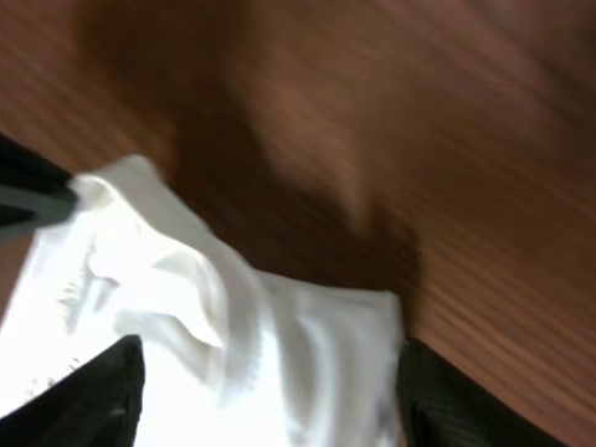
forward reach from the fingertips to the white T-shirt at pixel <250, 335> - 4.0 centimeters
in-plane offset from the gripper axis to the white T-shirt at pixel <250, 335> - left: 0.8 centimeters, down: 2.4 centimeters
